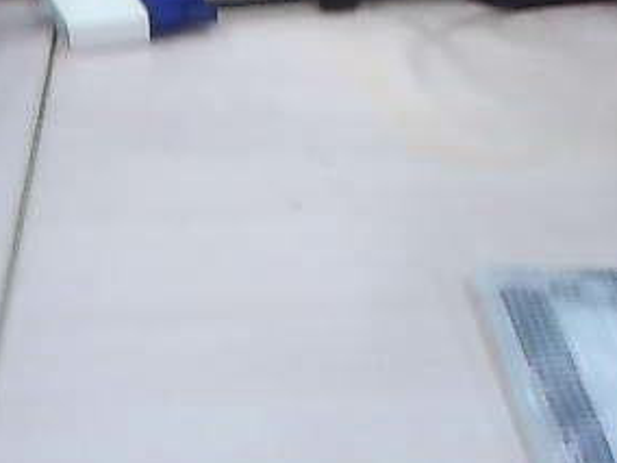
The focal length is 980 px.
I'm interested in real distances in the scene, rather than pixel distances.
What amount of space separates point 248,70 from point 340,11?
86 mm

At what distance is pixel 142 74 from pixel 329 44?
0.097 m

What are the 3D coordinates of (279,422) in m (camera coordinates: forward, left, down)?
(0.284, 0.008, 0.055)

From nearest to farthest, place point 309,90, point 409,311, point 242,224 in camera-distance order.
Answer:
point 409,311 < point 242,224 < point 309,90

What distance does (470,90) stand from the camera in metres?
0.463

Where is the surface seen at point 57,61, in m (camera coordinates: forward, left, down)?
(0.451, 0.114, -0.077)

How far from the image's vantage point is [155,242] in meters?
0.349

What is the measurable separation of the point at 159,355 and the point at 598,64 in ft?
0.979

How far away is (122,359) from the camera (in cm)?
30.0

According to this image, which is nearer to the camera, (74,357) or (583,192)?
(74,357)

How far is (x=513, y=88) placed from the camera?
0.466 meters

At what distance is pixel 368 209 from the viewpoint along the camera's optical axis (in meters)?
0.376

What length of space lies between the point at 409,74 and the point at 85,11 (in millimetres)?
154

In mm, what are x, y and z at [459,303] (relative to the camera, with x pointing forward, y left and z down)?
(334, -51, 24)

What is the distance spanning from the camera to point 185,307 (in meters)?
0.322

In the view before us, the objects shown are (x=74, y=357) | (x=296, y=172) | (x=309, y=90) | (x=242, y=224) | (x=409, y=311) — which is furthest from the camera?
(x=309, y=90)

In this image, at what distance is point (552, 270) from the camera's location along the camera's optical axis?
1.155 ft

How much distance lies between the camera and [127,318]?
31.6 cm

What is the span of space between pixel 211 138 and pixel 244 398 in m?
0.149

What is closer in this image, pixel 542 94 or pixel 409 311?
pixel 409 311

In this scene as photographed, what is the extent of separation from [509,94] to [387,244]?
140 mm

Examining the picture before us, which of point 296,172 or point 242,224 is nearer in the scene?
point 242,224

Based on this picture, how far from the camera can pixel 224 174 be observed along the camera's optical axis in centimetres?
38.7
